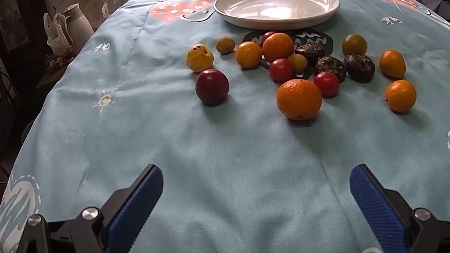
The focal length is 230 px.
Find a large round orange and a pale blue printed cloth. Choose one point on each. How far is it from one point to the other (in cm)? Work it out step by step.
Large round orange: pixel (297, 96), depth ≈ 21.8 cm
Pale blue printed cloth: pixel (256, 241), depth ≈ 14.1 cm
Offset in the image plane ≈ 11.2 cm
Depth offset = 21.8 − 14.1 = 7.7 cm
Straight-line distance = √(offset in the image plane² + depth offset²) = √(11.2² + 7.7²) = 13.6 cm
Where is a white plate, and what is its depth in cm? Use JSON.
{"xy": [270, 6], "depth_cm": 47.4}
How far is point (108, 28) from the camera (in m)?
0.437
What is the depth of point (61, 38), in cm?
77.3
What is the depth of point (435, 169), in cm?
16.6
